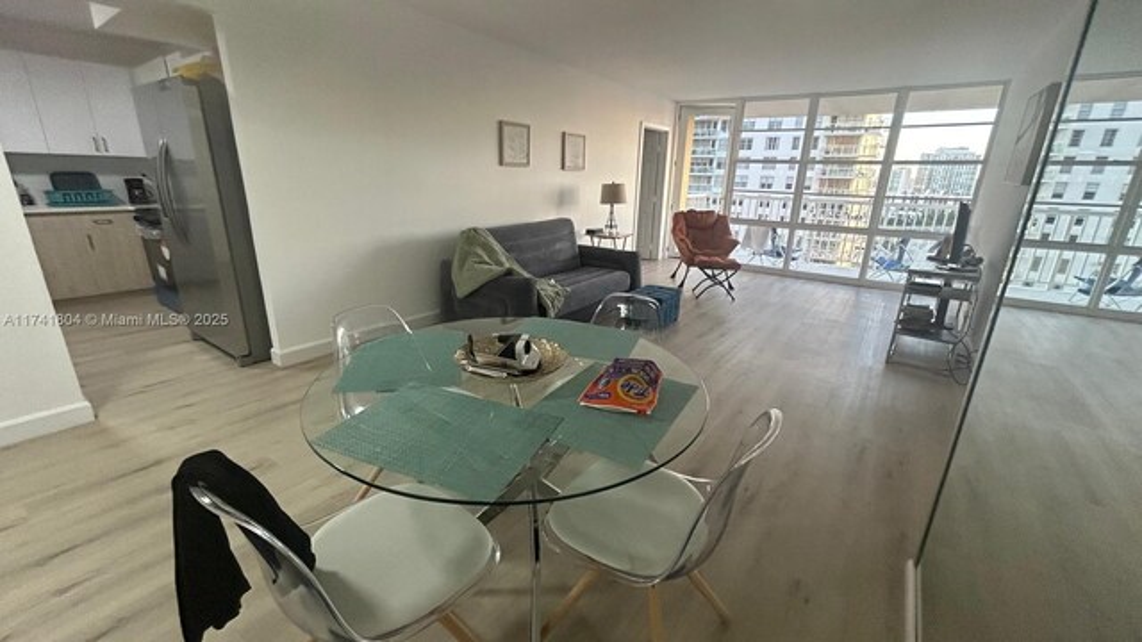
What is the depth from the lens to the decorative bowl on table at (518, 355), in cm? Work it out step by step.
Edge pixels: (455, 355), (567, 355)
Physical size across the line of sight ≈ 38.4 cm
Size in pixels = 567 - 455 = 112 px
Focal length ≈ 460 px
Depth = focal length × physical size / size in pixels = 460 × 38.4 / 112 = 157.7 cm
